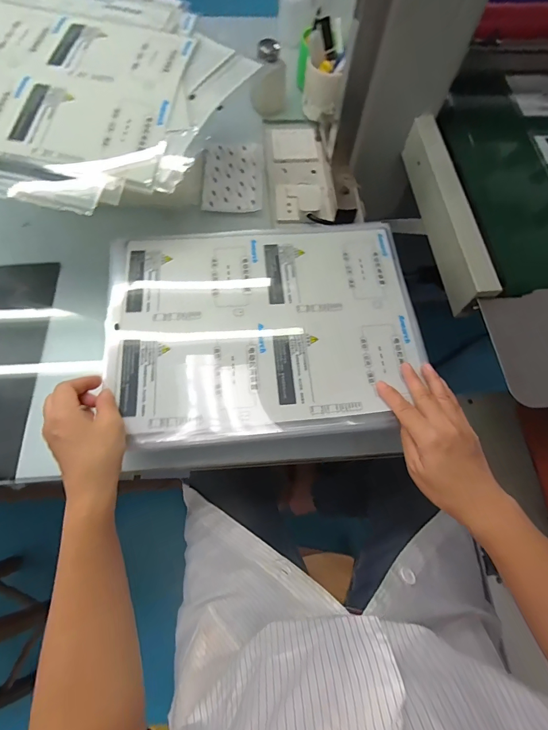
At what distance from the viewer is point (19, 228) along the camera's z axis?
596 millimetres

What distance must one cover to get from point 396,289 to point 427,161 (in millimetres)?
383

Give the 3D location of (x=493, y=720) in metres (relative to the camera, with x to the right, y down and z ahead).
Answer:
(0.126, 0.203, 0.205)

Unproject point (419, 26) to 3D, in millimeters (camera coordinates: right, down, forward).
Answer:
(261, -608, 643)

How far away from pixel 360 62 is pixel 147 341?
1.643 ft

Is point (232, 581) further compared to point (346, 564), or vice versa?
point (346, 564)

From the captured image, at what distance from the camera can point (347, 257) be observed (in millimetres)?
500

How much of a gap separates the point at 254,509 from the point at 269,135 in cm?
70.4

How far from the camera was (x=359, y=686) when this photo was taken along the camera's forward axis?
0.225 m

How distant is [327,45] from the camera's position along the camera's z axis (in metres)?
0.686

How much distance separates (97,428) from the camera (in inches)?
13.43

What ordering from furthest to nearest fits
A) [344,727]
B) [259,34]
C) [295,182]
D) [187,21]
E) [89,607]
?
[259,34] → [295,182] → [187,21] → [89,607] → [344,727]

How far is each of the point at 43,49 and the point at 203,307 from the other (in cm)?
43.4

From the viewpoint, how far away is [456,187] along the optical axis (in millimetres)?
625

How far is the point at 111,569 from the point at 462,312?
2.010 ft

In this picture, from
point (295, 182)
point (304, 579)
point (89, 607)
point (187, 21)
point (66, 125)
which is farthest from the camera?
point (295, 182)

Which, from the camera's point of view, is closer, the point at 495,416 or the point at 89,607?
the point at 89,607

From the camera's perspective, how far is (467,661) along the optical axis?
0.246 m

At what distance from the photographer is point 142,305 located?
457 millimetres

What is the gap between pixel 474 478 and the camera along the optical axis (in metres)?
0.340

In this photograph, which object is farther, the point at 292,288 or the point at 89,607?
the point at 292,288

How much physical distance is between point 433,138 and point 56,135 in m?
0.643

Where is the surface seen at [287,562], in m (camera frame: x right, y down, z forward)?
(0.016, 0.237, 0.431)
